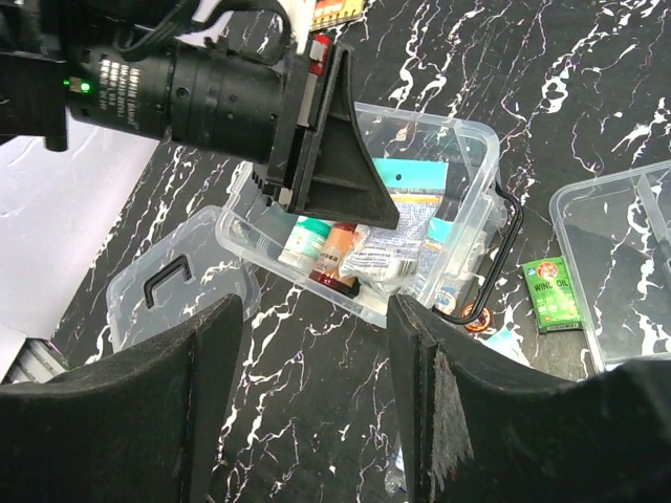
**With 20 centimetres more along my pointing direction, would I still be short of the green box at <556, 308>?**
No.

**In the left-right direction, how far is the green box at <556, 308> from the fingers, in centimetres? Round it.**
Right: 18 centimetres.

